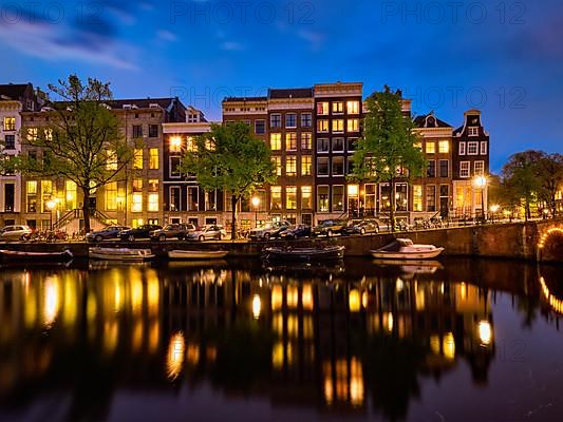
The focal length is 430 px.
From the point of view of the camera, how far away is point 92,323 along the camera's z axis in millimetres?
17685

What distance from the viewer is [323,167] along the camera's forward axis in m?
59.1

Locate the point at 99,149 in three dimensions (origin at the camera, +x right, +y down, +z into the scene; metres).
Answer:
(-19.25, -6.55, 45.09)

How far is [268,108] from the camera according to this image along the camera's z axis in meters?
59.0

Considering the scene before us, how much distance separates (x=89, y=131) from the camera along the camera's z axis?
147 feet

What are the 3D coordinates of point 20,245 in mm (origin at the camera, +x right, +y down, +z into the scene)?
(-24793, 3260, 40295)

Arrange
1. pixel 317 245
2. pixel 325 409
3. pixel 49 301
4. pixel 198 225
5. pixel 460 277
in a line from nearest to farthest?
1. pixel 325 409
2. pixel 49 301
3. pixel 460 277
4. pixel 317 245
5. pixel 198 225

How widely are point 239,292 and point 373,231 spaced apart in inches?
887

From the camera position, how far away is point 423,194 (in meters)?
58.4

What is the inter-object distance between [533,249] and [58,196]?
5526 cm

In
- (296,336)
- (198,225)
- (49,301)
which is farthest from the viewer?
(198,225)

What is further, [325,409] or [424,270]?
[424,270]

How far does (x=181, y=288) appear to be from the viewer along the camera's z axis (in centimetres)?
2600

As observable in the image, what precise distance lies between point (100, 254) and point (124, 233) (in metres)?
4.98

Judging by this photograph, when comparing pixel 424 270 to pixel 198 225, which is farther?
pixel 198 225

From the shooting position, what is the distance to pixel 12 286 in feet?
88.4

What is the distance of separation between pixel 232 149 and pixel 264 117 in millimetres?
17009

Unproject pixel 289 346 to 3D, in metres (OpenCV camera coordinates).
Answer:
(0.28, 4.58, 14.48)

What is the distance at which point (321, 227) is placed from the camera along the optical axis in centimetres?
4387

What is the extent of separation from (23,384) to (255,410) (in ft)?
20.9

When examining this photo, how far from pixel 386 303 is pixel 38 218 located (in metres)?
52.7

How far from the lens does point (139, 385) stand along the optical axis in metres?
11.2
